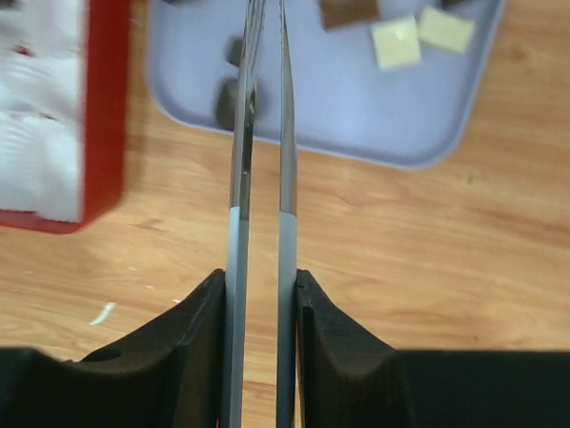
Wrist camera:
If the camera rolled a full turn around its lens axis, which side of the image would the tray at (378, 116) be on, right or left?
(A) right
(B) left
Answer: (A) right
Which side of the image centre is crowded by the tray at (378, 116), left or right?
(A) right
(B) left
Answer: (A) right
